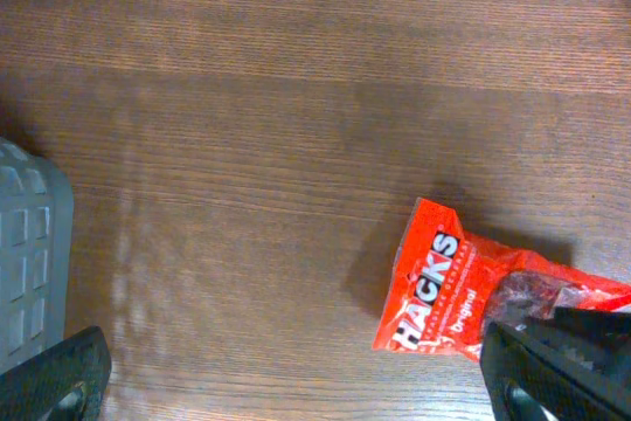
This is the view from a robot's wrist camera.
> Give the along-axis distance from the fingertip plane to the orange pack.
About 138 millimetres along the axis.
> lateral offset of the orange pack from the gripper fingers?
Roughly 116 millimetres to the right.
